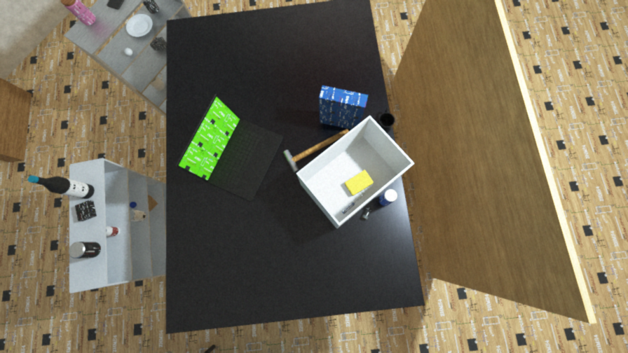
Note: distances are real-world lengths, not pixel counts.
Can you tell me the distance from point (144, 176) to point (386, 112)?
156.9cm

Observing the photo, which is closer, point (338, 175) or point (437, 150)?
point (338, 175)

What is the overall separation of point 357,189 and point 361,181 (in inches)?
1.70

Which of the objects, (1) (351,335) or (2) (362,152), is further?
(1) (351,335)

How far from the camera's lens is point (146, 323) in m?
2.134

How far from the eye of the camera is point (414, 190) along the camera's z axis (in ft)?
7.482

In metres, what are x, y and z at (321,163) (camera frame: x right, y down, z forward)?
(0.032, -0.056, 1.306)

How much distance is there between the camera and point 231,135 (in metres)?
1.446

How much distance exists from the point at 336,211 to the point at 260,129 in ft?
1.751

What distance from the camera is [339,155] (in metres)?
1.420

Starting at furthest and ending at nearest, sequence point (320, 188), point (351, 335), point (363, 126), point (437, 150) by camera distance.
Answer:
1. point (351, 335)
2. point (437, 150)
3. point (320, 188)
4. point (363, 126)

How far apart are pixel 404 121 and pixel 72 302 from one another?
2.785m

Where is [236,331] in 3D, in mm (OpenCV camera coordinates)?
(-538, 1078, 2102)

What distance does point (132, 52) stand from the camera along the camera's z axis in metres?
1.707

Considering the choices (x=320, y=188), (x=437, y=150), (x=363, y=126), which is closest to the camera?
(x=363, y=126)

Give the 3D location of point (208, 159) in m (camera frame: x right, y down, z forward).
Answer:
(-0.474, -0.077, 1.360)

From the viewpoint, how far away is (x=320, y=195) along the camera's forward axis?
138.0cm

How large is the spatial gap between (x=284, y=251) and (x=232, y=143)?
1.850 ft

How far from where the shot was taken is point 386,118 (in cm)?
143.1

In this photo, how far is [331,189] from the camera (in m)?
1.385

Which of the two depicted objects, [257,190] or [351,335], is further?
[351,335]

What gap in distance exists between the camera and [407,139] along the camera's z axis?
91.04 inches

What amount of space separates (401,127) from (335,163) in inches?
47.13
